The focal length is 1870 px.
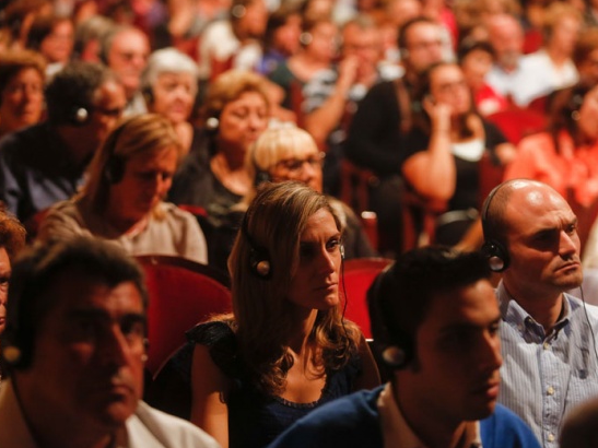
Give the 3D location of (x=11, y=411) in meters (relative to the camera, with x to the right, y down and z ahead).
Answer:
(-0.43, 0.28, 2.78)

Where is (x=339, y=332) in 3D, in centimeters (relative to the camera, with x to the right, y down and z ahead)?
(9, 25, 422)

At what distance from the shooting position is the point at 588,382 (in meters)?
4.14

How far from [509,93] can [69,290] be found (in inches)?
354

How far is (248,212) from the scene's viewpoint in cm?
413

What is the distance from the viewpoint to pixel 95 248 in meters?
2.80

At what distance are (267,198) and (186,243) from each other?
75.7 inches

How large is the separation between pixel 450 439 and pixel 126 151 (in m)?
2.86

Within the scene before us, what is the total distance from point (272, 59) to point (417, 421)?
8.71 m

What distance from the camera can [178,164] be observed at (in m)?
7.46

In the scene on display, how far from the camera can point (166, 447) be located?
9.54 feet

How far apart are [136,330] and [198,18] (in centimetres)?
1103

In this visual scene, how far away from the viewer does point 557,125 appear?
814 centimetres

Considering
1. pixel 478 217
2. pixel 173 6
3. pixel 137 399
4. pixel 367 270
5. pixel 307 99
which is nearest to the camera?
pixel 137 399

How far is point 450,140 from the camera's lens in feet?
28.9

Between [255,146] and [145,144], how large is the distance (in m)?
0.83

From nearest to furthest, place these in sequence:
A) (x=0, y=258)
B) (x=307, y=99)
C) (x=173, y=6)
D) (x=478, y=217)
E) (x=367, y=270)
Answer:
(x=0, y=258) < (x=367, y=270) < (x=478, y=217) < (x=307, y=99) < (x=173, y=6)

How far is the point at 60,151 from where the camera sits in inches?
276

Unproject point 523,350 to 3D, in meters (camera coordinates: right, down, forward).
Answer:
(0.49, 0.28, 4.11)

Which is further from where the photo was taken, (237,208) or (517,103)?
(517,103)

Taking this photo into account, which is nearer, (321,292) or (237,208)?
(321,292)

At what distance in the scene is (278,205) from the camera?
4.08 metres
